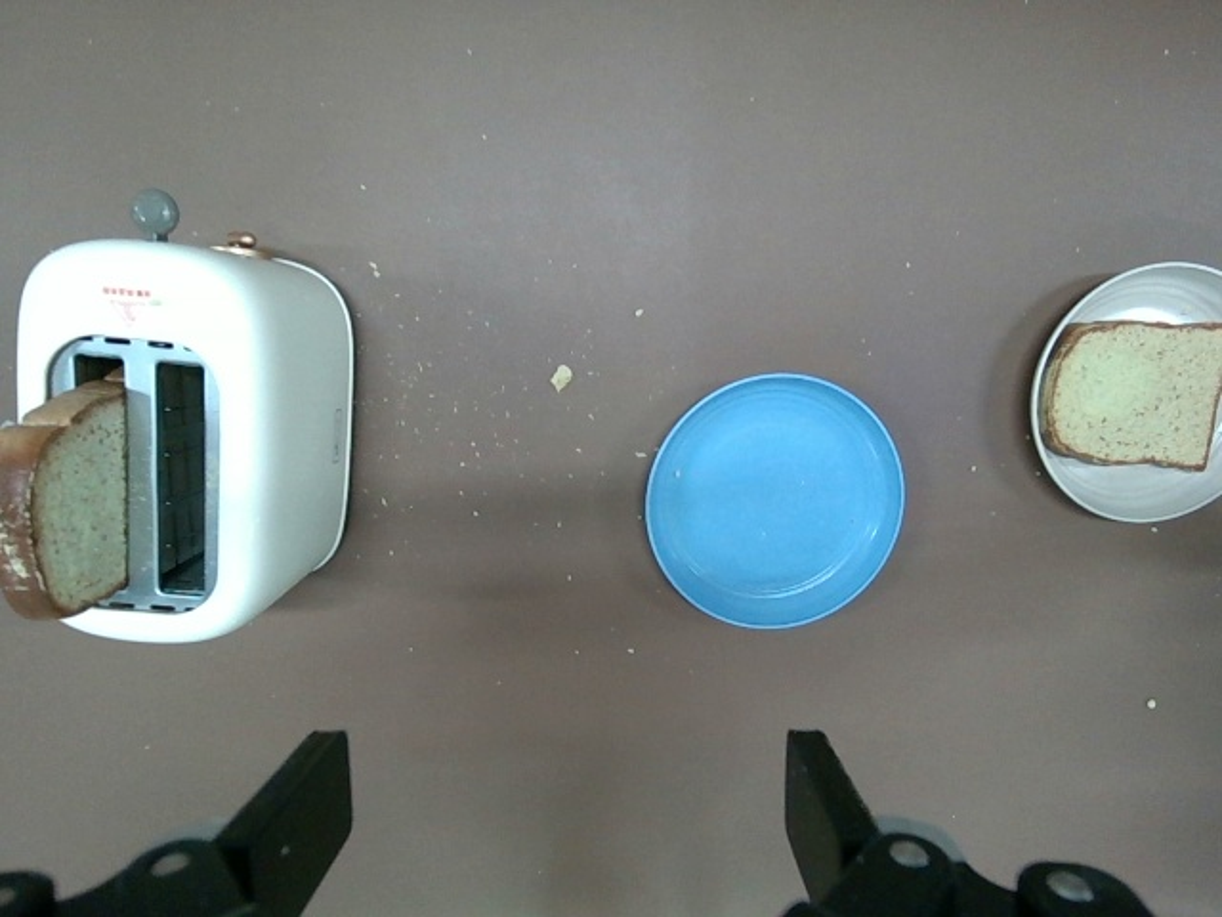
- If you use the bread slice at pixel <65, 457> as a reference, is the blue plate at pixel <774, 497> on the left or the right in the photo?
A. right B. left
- A. right
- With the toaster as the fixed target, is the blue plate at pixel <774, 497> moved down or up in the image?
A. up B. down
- A. up
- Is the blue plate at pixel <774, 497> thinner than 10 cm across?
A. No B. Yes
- A. No
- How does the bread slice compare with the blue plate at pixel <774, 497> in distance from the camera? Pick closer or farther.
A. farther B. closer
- B. closer
